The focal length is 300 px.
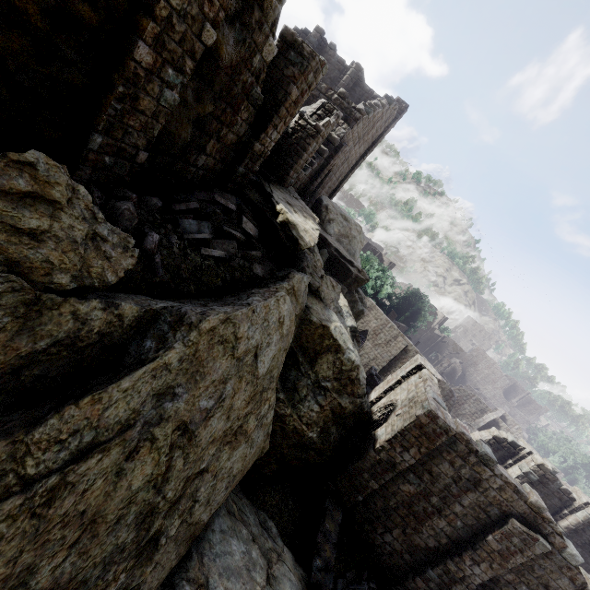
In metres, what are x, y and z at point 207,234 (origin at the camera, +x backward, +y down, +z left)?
(-8.17, -1.67, 2.41)

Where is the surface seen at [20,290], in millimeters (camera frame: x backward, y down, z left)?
(-3256, -46, 3027)

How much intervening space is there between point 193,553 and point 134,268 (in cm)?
737

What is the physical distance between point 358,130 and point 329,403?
57.7 ft

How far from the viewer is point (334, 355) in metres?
11.6

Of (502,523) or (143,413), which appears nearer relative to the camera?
(143,413)

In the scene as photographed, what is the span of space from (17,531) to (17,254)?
307 centimetres

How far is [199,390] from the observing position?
564 cm

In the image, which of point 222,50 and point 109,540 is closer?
point 109,540

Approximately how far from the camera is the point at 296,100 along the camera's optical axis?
979 cm

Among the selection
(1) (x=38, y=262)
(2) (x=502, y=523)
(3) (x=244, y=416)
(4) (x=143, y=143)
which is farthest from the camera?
(2) (x=502, y=523)

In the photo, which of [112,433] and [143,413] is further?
[143,413]

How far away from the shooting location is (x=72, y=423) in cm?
371

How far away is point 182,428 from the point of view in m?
5.44

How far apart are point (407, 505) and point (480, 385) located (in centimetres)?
8125

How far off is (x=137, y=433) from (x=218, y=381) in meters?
1.75

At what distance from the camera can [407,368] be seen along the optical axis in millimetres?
16297

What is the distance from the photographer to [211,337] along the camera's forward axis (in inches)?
223

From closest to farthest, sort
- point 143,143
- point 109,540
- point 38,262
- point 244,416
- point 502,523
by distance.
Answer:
point 38,262 → point 109,540 → point 143,143 → point 244,416 → point 502,523

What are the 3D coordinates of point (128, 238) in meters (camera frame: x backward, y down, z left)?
(-4.51, -0.87, 2.54)

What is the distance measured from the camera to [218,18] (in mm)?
5414

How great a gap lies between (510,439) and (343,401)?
606 inches

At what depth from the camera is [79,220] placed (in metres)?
3.74
